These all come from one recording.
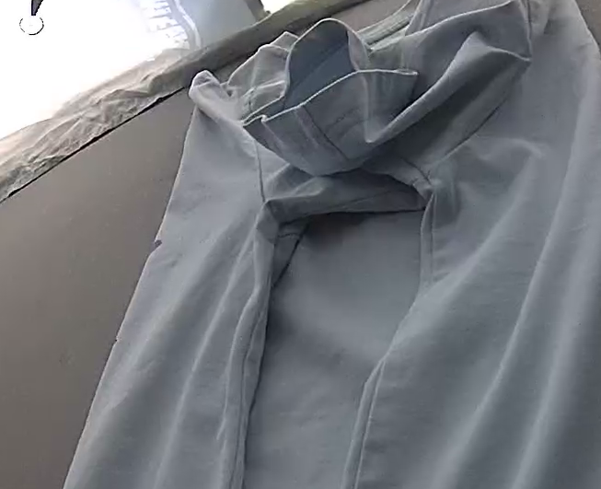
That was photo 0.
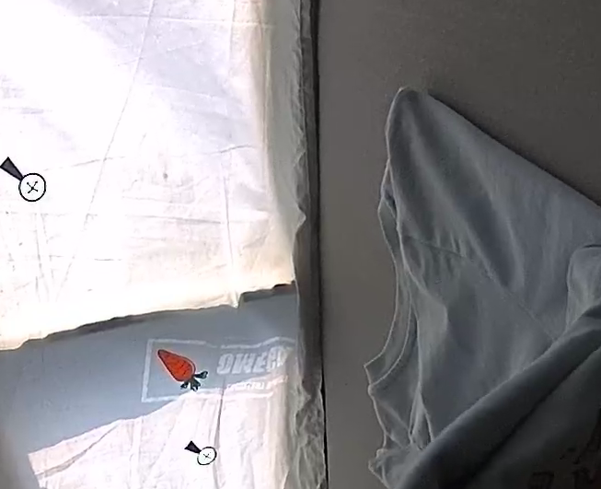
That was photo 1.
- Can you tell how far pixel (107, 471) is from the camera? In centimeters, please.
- Roughly 76.6 cm.
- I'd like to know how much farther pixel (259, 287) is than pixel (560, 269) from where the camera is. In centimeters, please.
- Roughly 44.2 cm.
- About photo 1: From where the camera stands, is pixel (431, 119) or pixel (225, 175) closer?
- Pixel (431, 119).
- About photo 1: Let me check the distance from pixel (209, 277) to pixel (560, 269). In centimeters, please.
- Roughly 46.9 cm.
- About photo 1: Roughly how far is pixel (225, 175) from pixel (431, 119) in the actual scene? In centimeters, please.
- Roughly 31.3 cm.
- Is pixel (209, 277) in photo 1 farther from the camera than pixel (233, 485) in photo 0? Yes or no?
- Yes.
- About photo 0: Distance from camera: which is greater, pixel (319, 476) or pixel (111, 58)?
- Pixel (111, 58).
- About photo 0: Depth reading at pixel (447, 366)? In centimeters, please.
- Roughly 23.9 cm.
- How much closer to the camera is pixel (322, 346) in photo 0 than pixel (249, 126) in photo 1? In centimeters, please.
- 38.9 cm.
